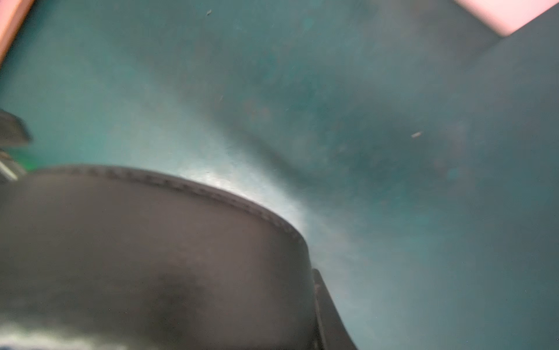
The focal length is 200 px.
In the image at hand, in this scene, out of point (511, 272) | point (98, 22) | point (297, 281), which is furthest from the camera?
point (98, 22)

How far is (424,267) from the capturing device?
0.750 feet

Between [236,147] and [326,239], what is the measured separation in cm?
15.6

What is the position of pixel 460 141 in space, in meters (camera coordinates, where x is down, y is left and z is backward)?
(-0.034, -0.208, -0.228)

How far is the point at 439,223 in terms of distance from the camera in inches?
8.99

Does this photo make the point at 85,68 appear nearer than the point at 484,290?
No

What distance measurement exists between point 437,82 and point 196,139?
0.306 metres

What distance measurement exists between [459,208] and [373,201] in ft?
0.315

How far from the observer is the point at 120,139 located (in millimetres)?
272

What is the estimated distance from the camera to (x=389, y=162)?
23.6 cm

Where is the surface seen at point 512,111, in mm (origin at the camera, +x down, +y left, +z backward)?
(-65, -263, -223)

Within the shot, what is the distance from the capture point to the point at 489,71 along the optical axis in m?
0.227

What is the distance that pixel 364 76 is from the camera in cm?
24.1

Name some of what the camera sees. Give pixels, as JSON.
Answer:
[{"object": "belt strap", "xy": [151, 257]}]

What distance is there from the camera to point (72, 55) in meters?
0.283

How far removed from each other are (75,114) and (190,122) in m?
0.175

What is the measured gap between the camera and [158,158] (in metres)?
0.265

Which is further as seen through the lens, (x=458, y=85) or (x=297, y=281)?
(x=458, y=85)
